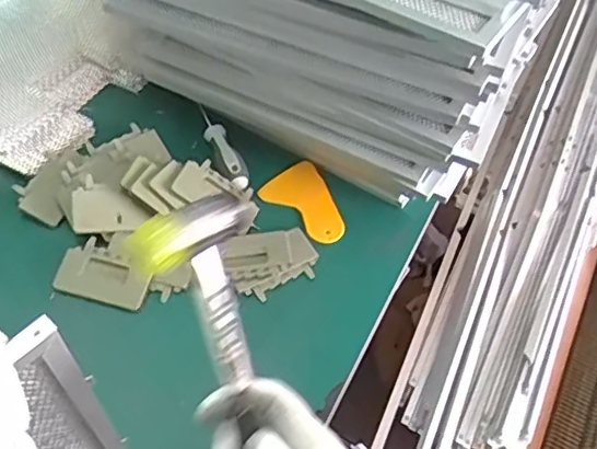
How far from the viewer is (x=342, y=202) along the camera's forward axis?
0.66 m

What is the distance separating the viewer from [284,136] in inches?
26.51

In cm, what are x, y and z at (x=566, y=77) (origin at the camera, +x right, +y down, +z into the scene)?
(53.4, -29.2, 126.6)

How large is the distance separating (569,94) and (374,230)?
715 mm

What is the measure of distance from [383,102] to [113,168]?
0.28 metres

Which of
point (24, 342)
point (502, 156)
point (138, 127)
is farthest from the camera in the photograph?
point (502, 156)

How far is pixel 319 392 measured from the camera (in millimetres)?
585

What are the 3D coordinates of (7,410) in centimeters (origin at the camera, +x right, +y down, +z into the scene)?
(-12.1, 7.7, 26.4)

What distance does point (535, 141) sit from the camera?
0.97 metres

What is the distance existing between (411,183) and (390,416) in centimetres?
31.1

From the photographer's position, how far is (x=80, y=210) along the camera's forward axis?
604 mm

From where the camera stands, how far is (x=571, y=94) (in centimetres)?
116.8

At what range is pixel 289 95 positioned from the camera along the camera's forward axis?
59.7 cm

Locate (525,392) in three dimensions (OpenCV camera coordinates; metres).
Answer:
(0.260, 0.192, 0.729)

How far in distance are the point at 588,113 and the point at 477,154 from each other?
63.3 centimetres

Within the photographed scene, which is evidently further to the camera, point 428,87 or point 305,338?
point 305,338

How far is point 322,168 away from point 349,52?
187 millimetres

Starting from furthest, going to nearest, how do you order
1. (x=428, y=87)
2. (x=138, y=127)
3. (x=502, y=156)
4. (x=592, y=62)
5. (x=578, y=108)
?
(x=592, y=62)
(x=578, y=108)
(x=502, y=156)
(x=138, y=127)
(x=428, y=87)

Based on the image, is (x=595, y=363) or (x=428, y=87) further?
(x=595, y=363)

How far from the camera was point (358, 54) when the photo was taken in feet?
1.69

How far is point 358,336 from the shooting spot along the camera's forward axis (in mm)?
607

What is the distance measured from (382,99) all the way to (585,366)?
71.2 centimetres

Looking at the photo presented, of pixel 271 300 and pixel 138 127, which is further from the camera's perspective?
pixel 138 127
